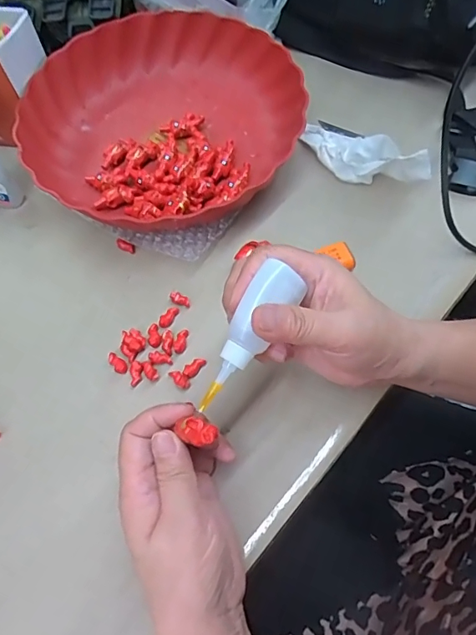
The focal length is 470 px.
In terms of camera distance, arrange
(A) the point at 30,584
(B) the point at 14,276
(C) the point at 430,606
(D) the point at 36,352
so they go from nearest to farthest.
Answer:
(C) the point at 430,606 < (A) the point at 30,584 < (D) the point at 36,352 < (B) the point at 14,276

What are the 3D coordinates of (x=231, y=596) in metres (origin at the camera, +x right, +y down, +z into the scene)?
(-0.003, 0.151, 0.254)

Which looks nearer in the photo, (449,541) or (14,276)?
(449,541)

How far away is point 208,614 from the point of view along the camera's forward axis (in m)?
0.236

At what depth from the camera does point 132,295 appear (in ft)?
1.248

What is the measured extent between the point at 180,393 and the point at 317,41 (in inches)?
16.31

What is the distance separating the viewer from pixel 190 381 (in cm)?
34.2

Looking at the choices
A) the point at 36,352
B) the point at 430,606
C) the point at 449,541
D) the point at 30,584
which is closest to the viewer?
the point at 430,606

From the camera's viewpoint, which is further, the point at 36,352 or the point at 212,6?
the point at 212,6

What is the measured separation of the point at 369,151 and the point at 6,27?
33.6 centimetres

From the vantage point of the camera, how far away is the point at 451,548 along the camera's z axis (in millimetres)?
242

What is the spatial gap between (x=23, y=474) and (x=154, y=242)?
0.644ft

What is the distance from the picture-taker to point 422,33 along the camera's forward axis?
44.4 centimetres

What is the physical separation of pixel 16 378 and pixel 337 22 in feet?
1.539

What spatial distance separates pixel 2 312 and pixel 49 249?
6.7 centimetres

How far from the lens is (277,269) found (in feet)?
0.831

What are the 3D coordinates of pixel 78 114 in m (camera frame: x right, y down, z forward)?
(-0.157, -0.201, 0.465)

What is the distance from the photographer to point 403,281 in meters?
0.390

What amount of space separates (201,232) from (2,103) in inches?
8.90

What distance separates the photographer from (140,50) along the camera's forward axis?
47.5 centimetres

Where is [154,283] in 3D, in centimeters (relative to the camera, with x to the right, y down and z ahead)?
(-6.8, -2.8, 38.2)

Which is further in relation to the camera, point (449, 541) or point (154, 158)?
point (154, 158)

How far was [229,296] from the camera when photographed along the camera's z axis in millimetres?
272
